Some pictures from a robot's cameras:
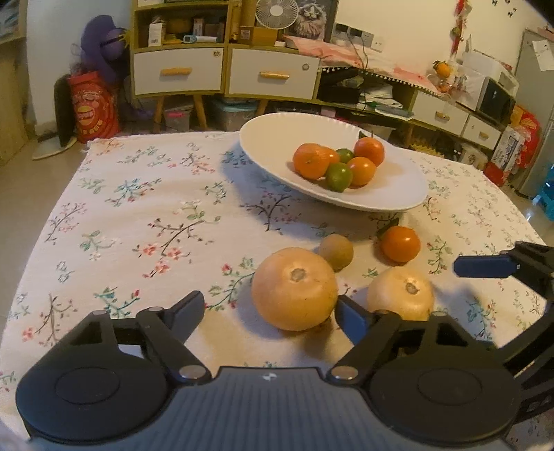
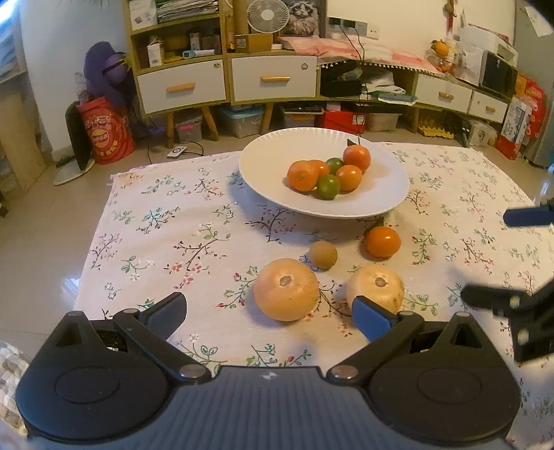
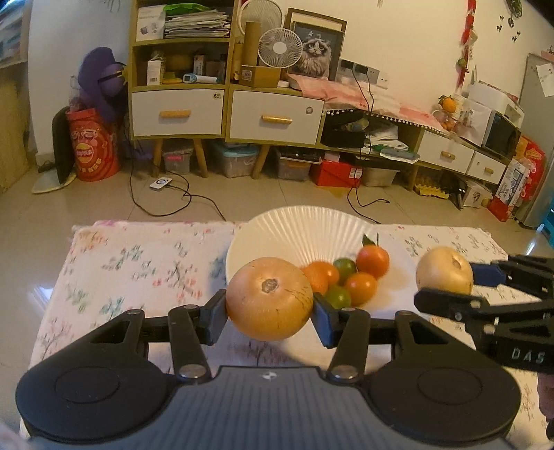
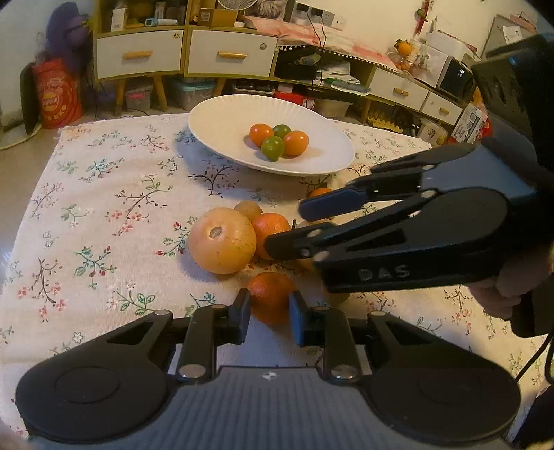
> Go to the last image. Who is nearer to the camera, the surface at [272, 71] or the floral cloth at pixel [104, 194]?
floral cloth at pixel [104, 194]
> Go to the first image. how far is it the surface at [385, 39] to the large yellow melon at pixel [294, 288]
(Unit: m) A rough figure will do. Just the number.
1.57
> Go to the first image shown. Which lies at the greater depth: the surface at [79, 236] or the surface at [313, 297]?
surface at [79, 236]
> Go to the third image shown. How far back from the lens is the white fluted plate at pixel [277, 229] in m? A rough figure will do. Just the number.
0.29
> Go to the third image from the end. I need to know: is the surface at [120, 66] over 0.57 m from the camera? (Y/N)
Y
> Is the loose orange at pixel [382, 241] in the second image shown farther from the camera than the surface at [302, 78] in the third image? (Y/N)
N
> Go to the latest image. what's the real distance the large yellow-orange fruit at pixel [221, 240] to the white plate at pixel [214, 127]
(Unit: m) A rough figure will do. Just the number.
0.19
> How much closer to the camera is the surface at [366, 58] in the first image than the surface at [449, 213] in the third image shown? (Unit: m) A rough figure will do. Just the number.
0.30
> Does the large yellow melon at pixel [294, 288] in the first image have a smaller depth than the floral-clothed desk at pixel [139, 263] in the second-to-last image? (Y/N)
Y
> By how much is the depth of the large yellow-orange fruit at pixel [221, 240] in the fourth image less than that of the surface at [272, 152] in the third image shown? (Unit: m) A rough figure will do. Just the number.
0.94
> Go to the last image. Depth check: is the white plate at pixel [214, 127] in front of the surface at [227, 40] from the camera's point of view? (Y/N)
Y
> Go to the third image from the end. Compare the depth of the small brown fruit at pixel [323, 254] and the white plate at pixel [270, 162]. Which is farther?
white plate
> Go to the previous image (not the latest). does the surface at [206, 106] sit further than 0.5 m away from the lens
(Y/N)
Y
